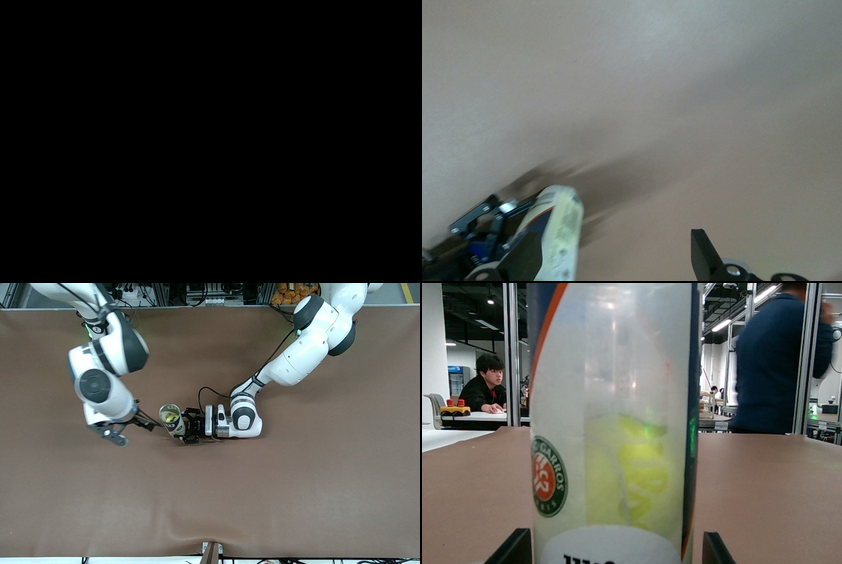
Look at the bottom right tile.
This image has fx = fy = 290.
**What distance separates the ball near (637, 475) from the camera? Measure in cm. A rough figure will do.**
Depth: 10 cm.

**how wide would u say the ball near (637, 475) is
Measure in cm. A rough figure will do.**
4 cm wide.

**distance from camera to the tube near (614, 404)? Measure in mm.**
Somewhere near 96 mm.

